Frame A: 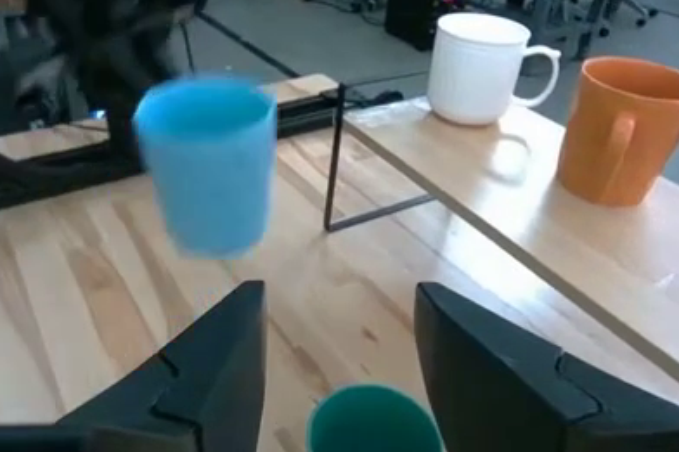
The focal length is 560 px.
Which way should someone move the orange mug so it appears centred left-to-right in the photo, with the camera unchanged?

Left.

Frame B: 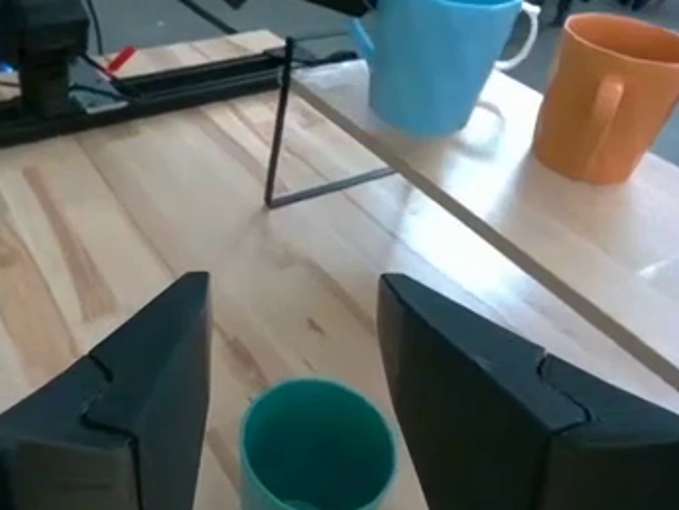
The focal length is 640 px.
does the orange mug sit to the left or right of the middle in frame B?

Right.

